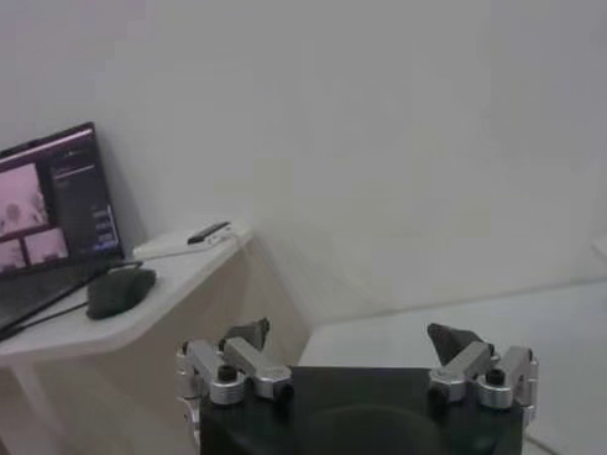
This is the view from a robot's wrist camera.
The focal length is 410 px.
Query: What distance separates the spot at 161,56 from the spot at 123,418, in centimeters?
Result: About 80.1 centimeters
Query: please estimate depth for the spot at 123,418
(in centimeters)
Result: About 97.1 centimeters
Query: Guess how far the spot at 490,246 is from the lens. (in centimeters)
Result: About 61.6 centimeters
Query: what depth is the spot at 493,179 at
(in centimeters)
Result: About 58.7 centimeters
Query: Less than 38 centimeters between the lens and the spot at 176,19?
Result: No
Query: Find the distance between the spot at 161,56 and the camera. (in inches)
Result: About 26.8 inches
